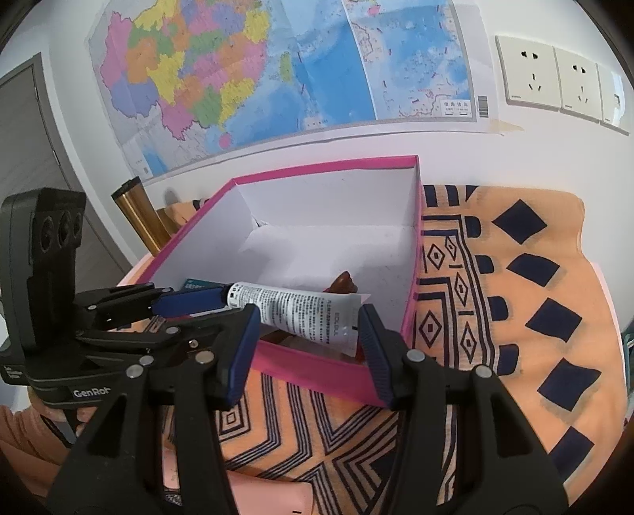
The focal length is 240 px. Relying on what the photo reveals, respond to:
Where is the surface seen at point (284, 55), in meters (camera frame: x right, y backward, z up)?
(-0.031, -0.255, 0.265)

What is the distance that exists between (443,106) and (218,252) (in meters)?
0.376

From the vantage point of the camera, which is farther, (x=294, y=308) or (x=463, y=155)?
(x=463, y=155)

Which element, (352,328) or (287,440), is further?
(287,440)

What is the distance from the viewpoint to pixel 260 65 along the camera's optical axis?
0.909 feet

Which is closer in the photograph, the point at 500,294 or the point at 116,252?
the point at 500,294

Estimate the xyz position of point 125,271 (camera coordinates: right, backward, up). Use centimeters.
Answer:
(-116.0, -124.1, -14.7)

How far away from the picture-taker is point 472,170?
253 mm

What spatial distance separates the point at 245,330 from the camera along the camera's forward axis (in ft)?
0.304

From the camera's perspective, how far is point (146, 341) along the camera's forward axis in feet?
0.304

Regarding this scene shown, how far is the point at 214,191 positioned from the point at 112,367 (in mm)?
491

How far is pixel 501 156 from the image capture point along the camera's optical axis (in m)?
0.219

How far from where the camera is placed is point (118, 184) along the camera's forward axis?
0.757 meters

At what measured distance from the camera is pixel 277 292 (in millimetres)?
143

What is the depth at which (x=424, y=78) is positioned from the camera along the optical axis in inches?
8.22

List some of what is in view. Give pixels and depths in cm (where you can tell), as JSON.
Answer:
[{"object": "orange cloth", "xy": [535, 277]}, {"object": "gold cylinder", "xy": [138, 218], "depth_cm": 45.8}]

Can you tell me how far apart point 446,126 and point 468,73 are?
0.080 m

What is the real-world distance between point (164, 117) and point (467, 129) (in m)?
0.571
